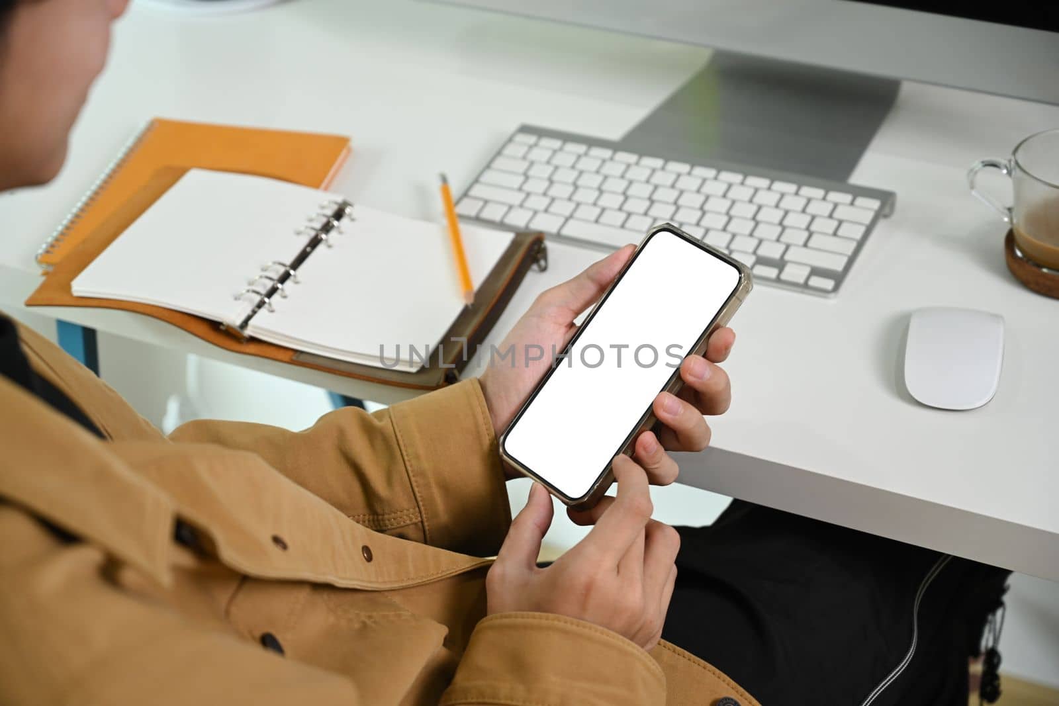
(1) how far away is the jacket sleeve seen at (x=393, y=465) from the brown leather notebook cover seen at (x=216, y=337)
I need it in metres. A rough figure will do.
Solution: Estimated: 0.16 metres.
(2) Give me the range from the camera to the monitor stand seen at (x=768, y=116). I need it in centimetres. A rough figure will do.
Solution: Its depth is about 110 centimetres.
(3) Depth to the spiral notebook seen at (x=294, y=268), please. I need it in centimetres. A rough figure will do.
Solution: I'd say 96 centimetres.
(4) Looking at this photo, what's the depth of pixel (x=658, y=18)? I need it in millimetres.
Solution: I'd estimate 1079 millimetres.
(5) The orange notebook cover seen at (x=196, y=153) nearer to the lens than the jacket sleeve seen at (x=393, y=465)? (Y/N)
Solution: N.
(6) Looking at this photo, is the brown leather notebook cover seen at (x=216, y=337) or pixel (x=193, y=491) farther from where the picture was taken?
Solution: I'd go with the brown leather notebook cover seen at (x=216, y=337).
